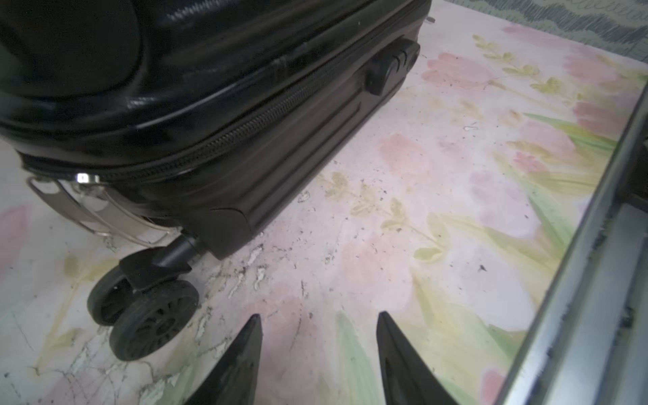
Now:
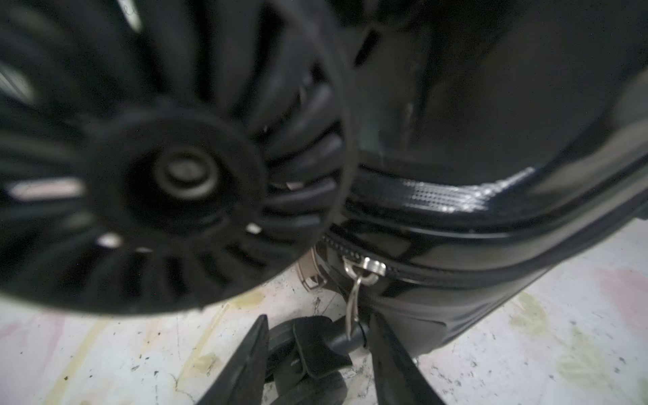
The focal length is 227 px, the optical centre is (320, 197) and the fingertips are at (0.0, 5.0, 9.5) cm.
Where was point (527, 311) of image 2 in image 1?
[336, 184]
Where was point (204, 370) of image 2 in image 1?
[67, 344]
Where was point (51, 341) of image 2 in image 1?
out of view
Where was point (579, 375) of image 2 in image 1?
[362, 210]
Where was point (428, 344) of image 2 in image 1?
[241, 231]
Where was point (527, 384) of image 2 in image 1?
[332, 229]
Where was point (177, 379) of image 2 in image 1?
[36, 366]
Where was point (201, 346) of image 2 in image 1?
[56, 328]
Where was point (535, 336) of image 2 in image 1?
[340, 198]
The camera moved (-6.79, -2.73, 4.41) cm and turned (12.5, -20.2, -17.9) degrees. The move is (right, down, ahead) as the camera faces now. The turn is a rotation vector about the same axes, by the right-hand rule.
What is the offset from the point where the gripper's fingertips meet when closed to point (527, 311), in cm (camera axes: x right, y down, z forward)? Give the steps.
Match in image 1: (336, 184)
Lens distortion: small
Without the rotation = (336, 184) rotated by (-12.5, 20.2, 17.9) degrees = (417, 254)
Shift in x = 417 - 527 = -110 px
Pixels from centre = 417 - 320 = 97 px
Depth = (focal length * move right - pixels from centre * move ahead) / shift = (227 * (-6.79) - 97 * 4.41) / (-110) = (-1541.33 - 427.77) / (-110) = -1969.1 / (-110) = 17.9 cm
Right of the camera ~ 16.4 cm
Down from the camera ~ 8.4 cm
From the fingertips = (right, down, depth) - fingertips = (16.4, 8.4, 17.9) - (0.0, 5.0, 9.5) = (16.4, 3.4, 8.4) cm
Would closing now pinch that exact spot? no
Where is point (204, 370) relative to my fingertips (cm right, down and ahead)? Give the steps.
Match in image 1: (67, 344)
Lens distortion: small
Without the rotation = (67, 344) rotated by (-12.5, 20.2, 17.9) degrees = (152, 303)
Shift in y = 303 - 370 = -67 px
Pixels from centre = 303 - 197 = 106 px
Depth = (focal length * move down - pixels from centre * move ahead) / shift = (227 * (-2.73) - 106 * 4.41) / (-67) = (-619.71 - 467.46) / (-67) = -1087.17 / (-67) = 16.2 cm
Right of the camera ~ -8.2 cm
Down from the camera ~ 11.5 cm
From the fingertips = (right, down, depth) - fingertips = (-8.2, 11.5, 16.2) - (0.0, 5.0, 9.5) = (-8.2, 6.5, 6.7) cm
Would closing now pinch that exact spot? no
